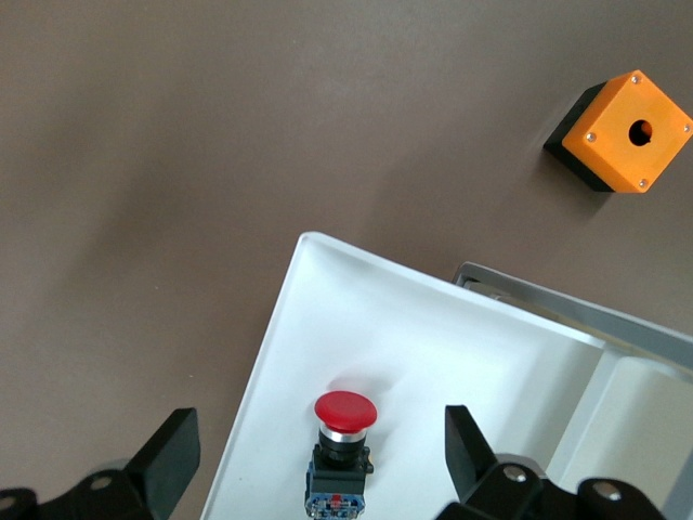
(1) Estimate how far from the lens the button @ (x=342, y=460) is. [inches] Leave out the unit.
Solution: 9.8
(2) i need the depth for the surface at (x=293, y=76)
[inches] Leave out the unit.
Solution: 15.1
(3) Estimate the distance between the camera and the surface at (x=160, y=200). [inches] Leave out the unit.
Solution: 15.5
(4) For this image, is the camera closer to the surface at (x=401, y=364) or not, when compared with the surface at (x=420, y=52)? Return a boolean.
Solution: True
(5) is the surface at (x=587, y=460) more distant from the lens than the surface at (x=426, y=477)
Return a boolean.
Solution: False
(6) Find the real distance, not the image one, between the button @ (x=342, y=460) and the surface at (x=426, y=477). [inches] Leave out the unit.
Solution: 3.1
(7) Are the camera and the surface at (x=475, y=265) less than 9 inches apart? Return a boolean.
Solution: False
